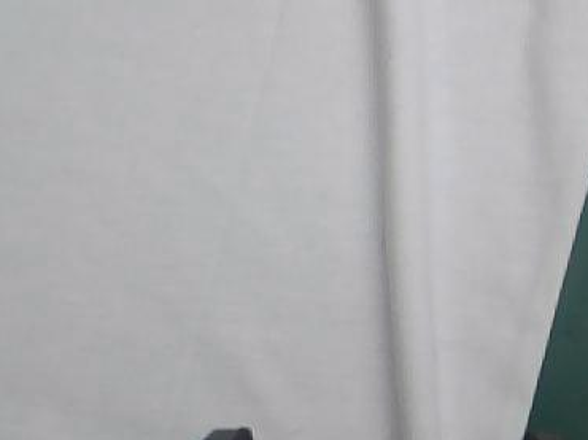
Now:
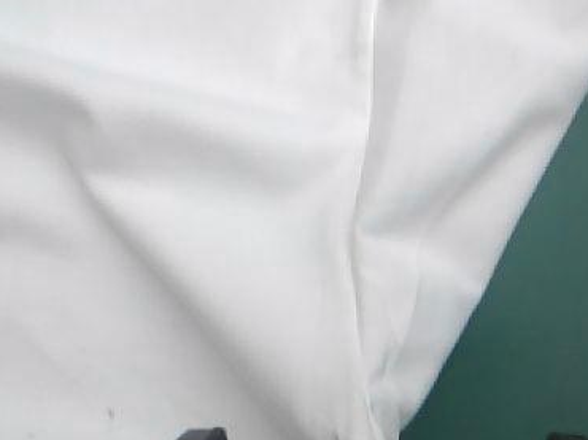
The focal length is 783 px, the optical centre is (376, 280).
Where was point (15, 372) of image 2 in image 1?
[281, 355]
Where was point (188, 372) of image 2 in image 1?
[424, 378]
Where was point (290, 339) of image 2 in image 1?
[518, 362]
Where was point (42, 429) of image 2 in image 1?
[294, 407]
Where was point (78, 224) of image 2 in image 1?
[355, 241]
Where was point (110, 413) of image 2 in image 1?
[352, 403]
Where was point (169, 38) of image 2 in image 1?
[456, 101]
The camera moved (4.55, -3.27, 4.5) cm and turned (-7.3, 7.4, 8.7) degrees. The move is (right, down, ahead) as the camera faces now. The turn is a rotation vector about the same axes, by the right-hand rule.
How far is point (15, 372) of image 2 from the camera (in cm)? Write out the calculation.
Same point in image 1: (281, 355)
Lens distortion: small
Without the rotation = (281, 355) rotated by (7.3, -7.4, -8.7) degrees = (182, 277)
Shift in x = 182 - 15 = 167 px
Pixels from centre = 182 - 376 = -194 px
Depth = (focal length × move right - pixels from centre × move ahead) / shift = (783 × 4.55 - (-194) × 4.5) / 167 = (3562.65 - (-873)) / 167 = 4435.65 / 167 = 26.6 cm
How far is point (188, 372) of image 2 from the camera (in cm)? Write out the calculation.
Same point in image 1: (424, 378)
Lens distortion: small
Without the rotation = (424, 378) rotated by (7.3, -7.4, -8.7) degrees = (330, 277)
Shift in x = 330 - 188 = 142 px
Pixels from centre = 330 - 376 = -46 px
Depth = (focal length × move right - pixels from centre × move ahead) / shift = (783 × 4.55 - (-46) × 4.5) / 142 = (3562.65 - (-207)) / 142 = 3769.65 / 142 = 26.5 cm
